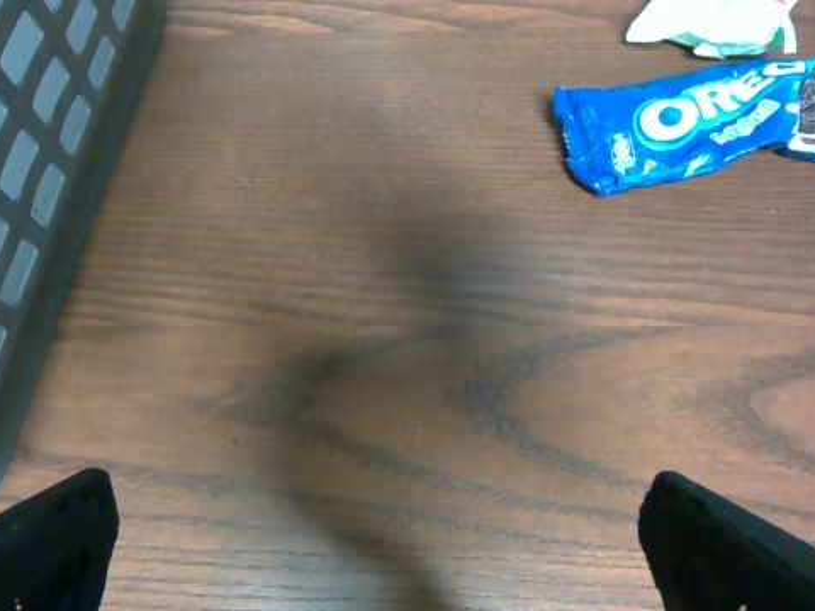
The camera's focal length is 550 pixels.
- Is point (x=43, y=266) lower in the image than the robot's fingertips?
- no
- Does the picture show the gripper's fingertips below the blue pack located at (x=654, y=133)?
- yes
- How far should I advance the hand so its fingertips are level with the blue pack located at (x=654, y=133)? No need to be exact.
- 8 in
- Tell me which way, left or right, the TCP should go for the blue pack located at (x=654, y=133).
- right
